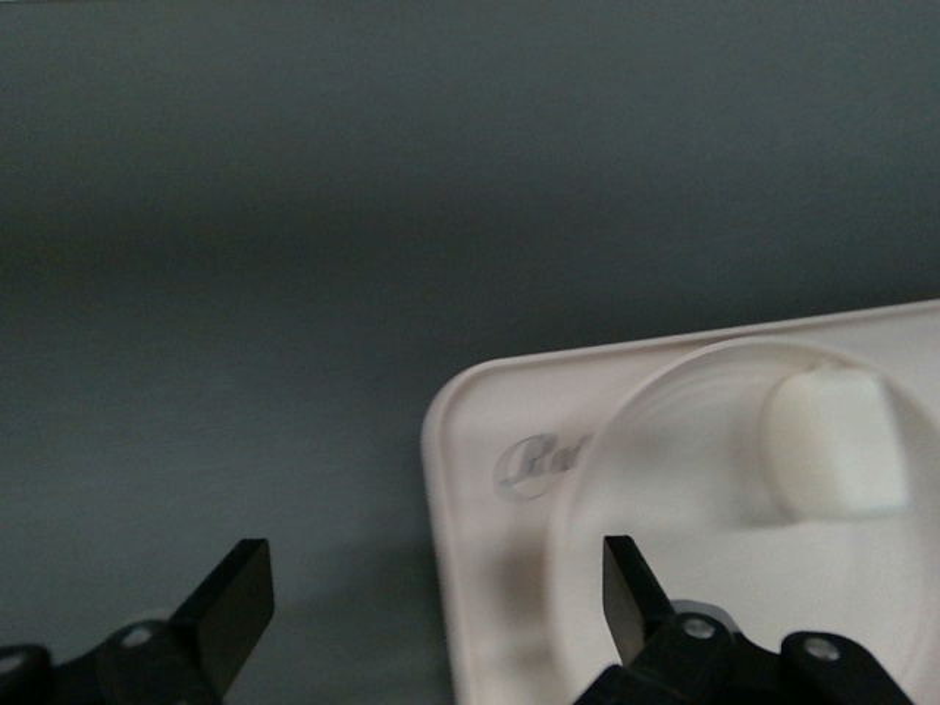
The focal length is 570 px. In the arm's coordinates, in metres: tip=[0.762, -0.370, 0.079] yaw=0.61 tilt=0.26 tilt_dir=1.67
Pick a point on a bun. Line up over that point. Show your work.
Bun: at (834, 441)
Spot straight below the gripper: (426, 528)
Error right in the image ≈ 0.165 m
Error up in the image ≈ 0.035 m
Image right, in the arm's axes = (cos(yaw), sin(yaw)) = (cos(0.61), sin(0.61)) = (0.820, 0.573)
Image up, in the arm's axes = (-sin(yaw), cos(yaw)) = (-0.573, 0.820)
Move = error right × image right + error up × image up = 0.165 × (0.820, 0.573) + 0.035 × (-0.573, 0.820) = (0.115, 0.123) m
Target = tip + move = (0.762, -0.370) + (0.115, 0.123) = (0.877, -0.247) m
Distance to move = √(0.115² + 0.123²) = 0.168 m
Lined up already (within 0.02 m)? 0.168 ≥ 0.02, so no
